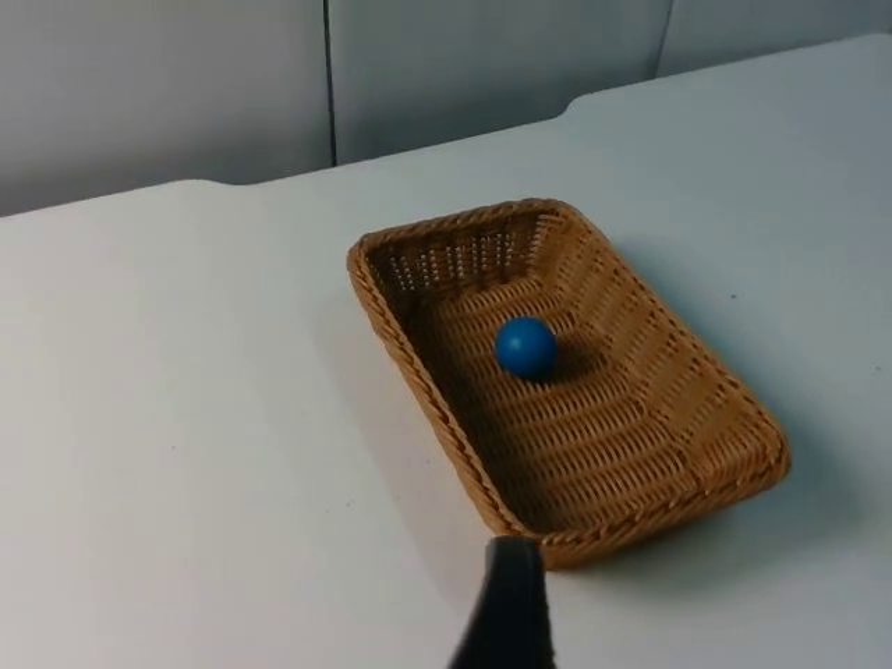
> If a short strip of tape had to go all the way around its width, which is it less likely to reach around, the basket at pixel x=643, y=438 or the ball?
The basket
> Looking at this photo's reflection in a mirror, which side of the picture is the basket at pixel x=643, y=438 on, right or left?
Left
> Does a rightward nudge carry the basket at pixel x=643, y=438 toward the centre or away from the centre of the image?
Away from the centre
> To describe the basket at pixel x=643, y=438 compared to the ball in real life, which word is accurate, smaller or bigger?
Bigger
